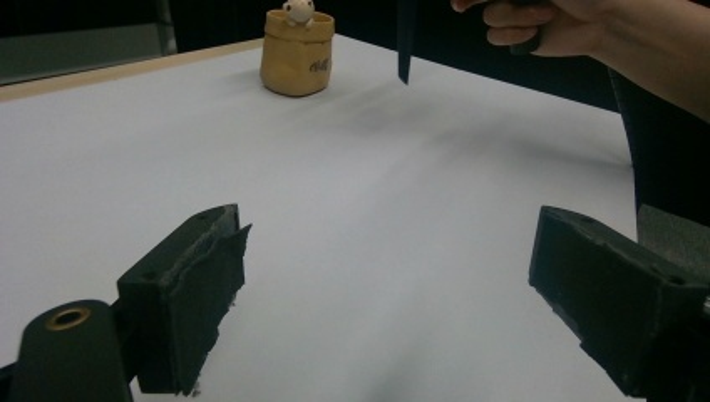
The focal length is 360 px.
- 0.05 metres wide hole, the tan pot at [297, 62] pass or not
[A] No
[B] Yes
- [A] No
